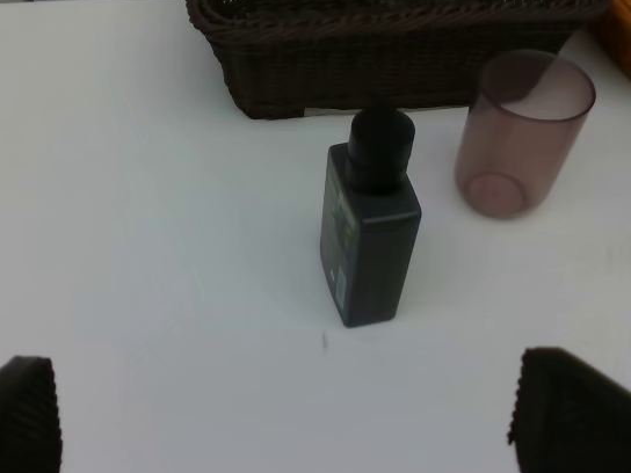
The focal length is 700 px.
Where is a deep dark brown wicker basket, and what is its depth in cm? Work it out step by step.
Position in the image: (386, 48)
Endpoints: (189, 20), (590, 20)
Size in pixels = 590 - 189 = 401 px
Real size: about 26.8 cm
Distance = focal length * real size / size in pixels = 700 * 26.8 / 401 = 46.8 cm
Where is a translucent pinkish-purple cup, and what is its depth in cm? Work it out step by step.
Position in the image: (520, 135)
Endpoints: (475, 211), (554, 55)
Size in pixels = sqrt((554 - 475)^2 + (211 - 55)^2) = 175 px
Real size: about 11.2 cm
Distance = focal length * real size / size in pixels = 700 * 11.2 / 175 = 44.8 cm
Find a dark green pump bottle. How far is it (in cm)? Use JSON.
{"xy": [370, 233], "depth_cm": 36.0}
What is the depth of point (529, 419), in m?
0.108
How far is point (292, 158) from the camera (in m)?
0.527
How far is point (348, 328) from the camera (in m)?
0.430
